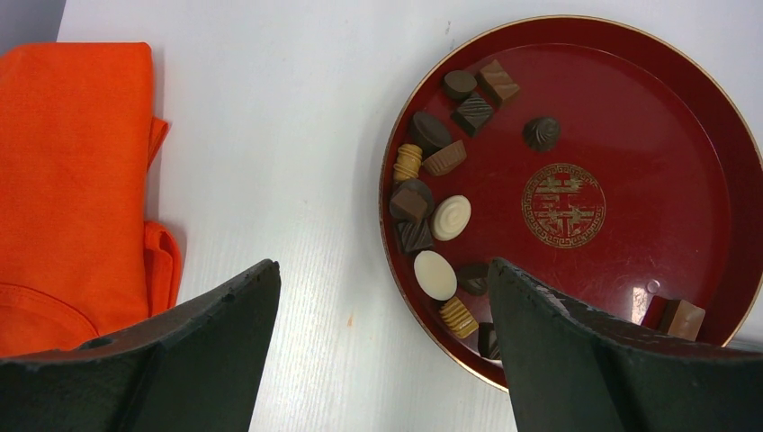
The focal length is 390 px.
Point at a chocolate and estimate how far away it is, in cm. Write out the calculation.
Position in the image: (472, 112)
Edges: (460, 127), (485, 102)
Apparent size = sqrt((485 - 460)^2 + (127 - 102)^2) = 35 px
True size: about 2.8 cm
Depth = focal length * true size / apparent size = 390 * 2.8 / 35 = 31.2 cm
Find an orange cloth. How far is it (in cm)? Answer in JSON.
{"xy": [88, 260], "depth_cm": 28.8}
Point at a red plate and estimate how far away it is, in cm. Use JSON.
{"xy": [655, 152], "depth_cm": 32.4}
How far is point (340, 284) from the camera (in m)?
0.31
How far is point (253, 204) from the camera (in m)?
0.32
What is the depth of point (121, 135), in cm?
29.8
